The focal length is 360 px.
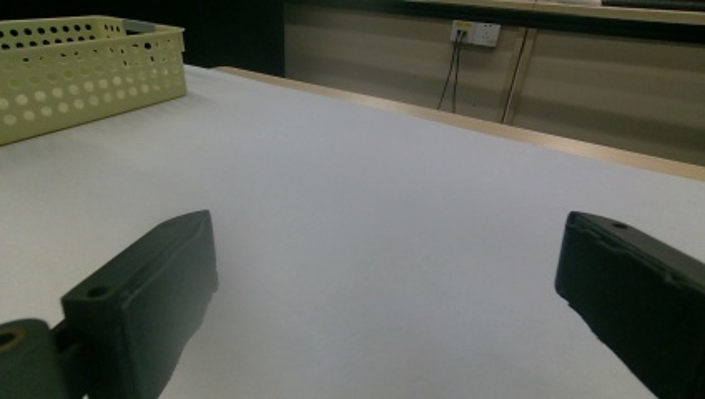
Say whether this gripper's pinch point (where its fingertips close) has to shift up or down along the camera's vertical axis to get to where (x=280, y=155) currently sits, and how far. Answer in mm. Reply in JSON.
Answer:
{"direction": "up", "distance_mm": 48}

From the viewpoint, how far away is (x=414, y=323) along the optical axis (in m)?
0.188

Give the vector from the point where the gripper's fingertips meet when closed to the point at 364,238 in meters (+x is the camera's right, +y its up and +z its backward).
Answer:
(0.000, -0.020, -0.131)

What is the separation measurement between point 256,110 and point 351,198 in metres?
0.227

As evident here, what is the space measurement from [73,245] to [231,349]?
0.141 metres

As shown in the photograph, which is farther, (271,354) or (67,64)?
(67,64)

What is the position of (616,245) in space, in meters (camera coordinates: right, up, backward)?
(0.052, -0.009, -0.070)

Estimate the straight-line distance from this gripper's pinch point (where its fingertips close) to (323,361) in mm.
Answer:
91

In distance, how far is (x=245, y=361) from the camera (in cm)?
16.6

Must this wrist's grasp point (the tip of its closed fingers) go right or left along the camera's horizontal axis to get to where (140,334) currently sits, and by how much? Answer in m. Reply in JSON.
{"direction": "left", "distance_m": 0.045}

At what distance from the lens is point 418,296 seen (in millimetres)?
203

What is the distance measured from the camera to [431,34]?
139.2 centimetres

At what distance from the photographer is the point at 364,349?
0.570 ft

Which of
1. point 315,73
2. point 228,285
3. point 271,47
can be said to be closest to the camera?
point 228,285

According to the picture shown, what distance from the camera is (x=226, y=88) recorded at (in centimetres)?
52.0

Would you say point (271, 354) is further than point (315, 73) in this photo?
No

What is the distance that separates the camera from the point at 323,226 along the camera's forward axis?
0.252 metres

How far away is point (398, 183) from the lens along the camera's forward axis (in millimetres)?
306

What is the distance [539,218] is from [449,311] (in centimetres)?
12.5

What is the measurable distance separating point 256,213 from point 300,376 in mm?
131

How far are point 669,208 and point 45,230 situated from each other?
46.3cm

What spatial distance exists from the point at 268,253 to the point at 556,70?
1406 millimetres

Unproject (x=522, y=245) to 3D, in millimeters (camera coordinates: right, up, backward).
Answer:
(116, -31, -244)

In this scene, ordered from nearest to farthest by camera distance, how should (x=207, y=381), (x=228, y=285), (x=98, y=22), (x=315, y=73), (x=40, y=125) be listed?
(x=207, y=381) < (x=228, y=285) < (x=40, y=125) < (x=98, y=22) < (x=315, y=73)

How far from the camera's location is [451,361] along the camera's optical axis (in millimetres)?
170

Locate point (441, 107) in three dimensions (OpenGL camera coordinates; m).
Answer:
(0.373, 0.382, -1.504)
